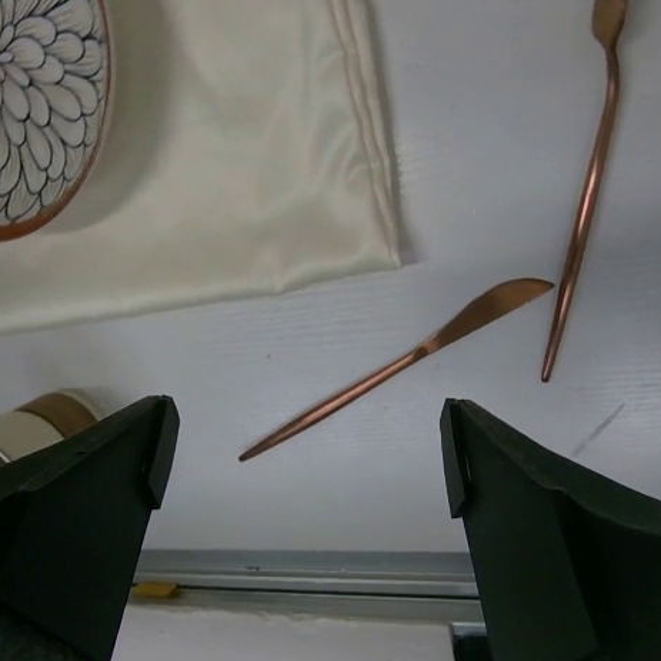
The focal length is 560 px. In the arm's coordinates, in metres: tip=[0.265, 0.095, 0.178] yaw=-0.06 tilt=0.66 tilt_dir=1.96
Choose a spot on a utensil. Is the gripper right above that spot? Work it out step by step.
Utensil: pixel (507, 296)
Where the gripper would land: (418, 293)
Gap right in the image ≈ 0.045 m
Gap up in the image ≈ 0.001 m
Image right, in the arm's axes = (cos(yaw), sin(yaw)) = (cos(-0.06), sin(-0.06)) = (0.998, -0.060)
Image up, in the arm's axes = (-sin(yaw), cos(yaw)) = (0.060, 0.998)
Move = gap right · image right + gap up · image up = 0.045 · (0.998, -0.060) + 0.001 · (0.060, 0.998) = (0.045, -0.002) m
Goal = tip + move = (0.265, 0.095) + (0.045, -0.002) = (0.310, 0.093) m
Distance to move = √(0.045² + (-0.002)²) = 0.045 m
Lined up (within 0.02 m)? 0.045 ≥ 0.02, so no
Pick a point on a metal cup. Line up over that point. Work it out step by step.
Metal cup: pixel (22, 431)
Where the gripper would land: (418, 293)
Gap right in the image ≈ -0.229 m
Gap up in the image ≈ -0.092 m
Image right, in the arm's axes = (cos(yaw), sin(yaw)) = (cos(-0.06), sin(-0.06)) = (0.998, -0.060)
Image up, in the arm's axes = (-sin(yaw), cos(yaw)) = (0.060, 0.998)
Move = gap right · image right + gap up · image up = -0.229 · (0.998, -0.060) + (-0.092) · (0.060, 0.998) = (-0.234, -0.078) m
Goal = tip + move = (0.265, 0.095) + (-0.234, -0.078) = (0.031, 0.017) m
Distance to move = √((-0.234)² + (-0.078)²) = 0.247 m
Lined up already (within 0.02 m)? 0.247 ≥ 0.02, so no
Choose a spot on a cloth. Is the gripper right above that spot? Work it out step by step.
Cloth: pixel (240, 179)
Where the gripper would land: (418, 293)
Gap right in the image ≈ -0.099 m
Gap up in the image ≈ 0.057 m
Image right, in the arm's axes = (cos(yaw), sin(yaw)) = (cos(-0.06), sin(-0.06)) = (0.998, -0.060)
Image up, in the arm's axes = (-sin(yaw), cos(yaw)) = (0.060, 0.998)
Move = gap right · image right + gap up · image up = -0.099 · (0.998, -0.060) + 0.057 · (0.060, 0.998) = (-0.095, 0.063) m
Goal = tip + move = (0.265, 0.095) + (-0.095, 0.063) = (0.170, 0.158) m
Distance to move = √((-0.095)² + 0.063²) = 0.114 m
Lined up (within 0.02 m)? 0.114 ≥ 0.02, so no
